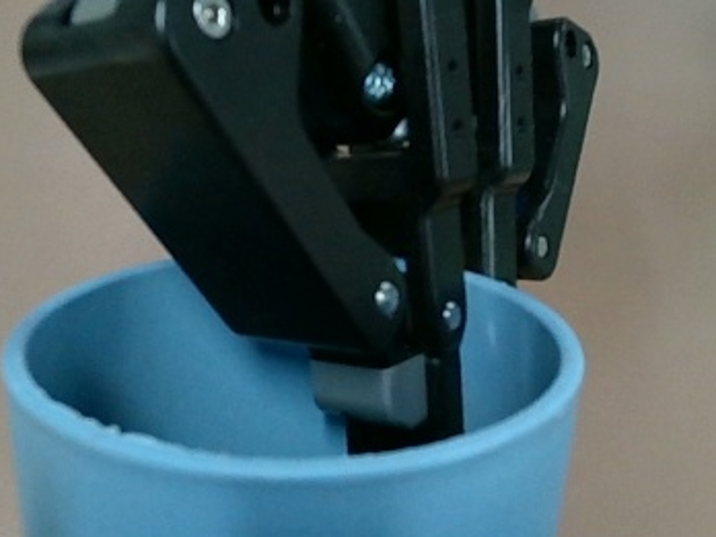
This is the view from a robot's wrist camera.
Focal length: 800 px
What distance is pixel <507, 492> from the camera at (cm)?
Close to 10 cm.
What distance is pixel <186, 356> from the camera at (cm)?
Close to 14 cm.
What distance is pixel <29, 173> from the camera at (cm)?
Close to 55 cm.
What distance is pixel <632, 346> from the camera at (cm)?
Close to 59 cm.
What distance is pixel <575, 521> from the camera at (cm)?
Close to 52 cm.
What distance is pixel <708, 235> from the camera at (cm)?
Close to 66 cm.
